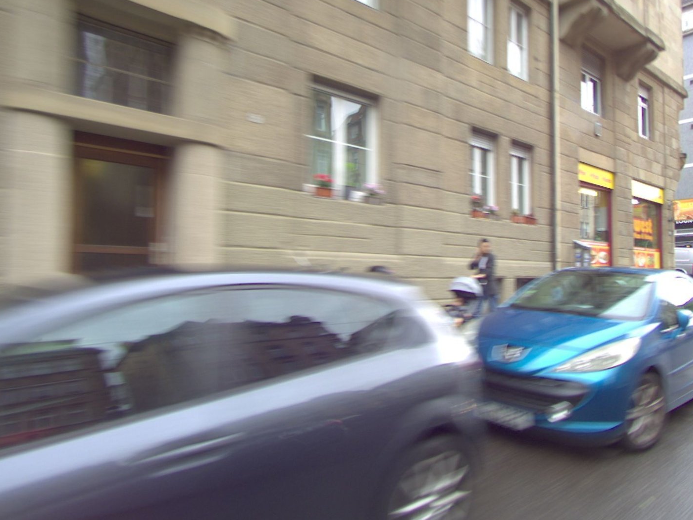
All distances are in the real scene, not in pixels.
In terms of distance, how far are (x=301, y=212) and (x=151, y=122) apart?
2329 mm

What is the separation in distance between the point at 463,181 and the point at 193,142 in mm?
5341

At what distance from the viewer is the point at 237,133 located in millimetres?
6634

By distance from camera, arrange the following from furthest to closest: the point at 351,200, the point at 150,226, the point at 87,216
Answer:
the point at 351,200
the point at 150,226
the point at 87,216

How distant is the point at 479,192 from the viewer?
9.69 meters

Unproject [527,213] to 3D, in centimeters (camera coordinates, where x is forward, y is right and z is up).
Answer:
(1096, 418, 104)

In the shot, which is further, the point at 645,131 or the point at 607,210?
the point at 645,131

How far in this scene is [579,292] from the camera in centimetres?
588

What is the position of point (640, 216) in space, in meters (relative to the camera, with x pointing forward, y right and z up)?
(15.02, 9.43, 1.36)

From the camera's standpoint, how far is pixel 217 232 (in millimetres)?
6362

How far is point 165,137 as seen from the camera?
20.0ft

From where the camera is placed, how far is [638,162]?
47.5 ft

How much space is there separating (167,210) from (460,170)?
556cm

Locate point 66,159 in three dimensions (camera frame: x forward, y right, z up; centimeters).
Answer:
(575, -318, 110)

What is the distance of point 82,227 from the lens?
5888mm

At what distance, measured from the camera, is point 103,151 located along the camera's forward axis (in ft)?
19.6

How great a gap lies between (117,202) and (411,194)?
15.3 feet

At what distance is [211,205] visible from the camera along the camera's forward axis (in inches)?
248

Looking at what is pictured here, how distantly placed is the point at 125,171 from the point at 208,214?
3.60 feet

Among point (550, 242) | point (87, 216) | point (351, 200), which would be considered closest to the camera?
point (87, 216)

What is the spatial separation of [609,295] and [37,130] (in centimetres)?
672

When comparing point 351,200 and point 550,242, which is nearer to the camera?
point 351,200

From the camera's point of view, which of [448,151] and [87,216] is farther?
[448,151]
